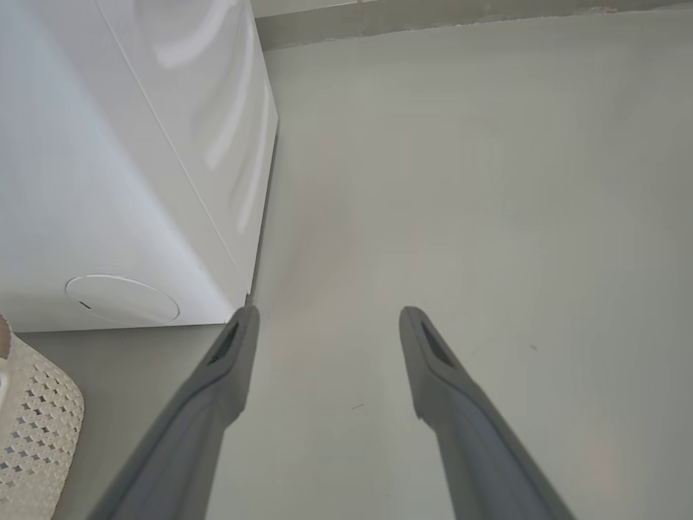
Input: what is distance between the glossy white boxy washing machine at (36, 202) and point (649, 323)
I need it in cm. Leave out the unit.
Output: 54.4
Input: Is the glossy white boxy washing machine at (36, 202) out past 52 cm from the camera?
Output: No
Input: camera-to-point (581, 340) minus camera-to-point (24, 209) in cm? Leave out the unit.
Output: 13.6
Input: What depth would a depth sensor at the camera report for point (649, 323) in cm? Leave out the unit.
Output: 37.0
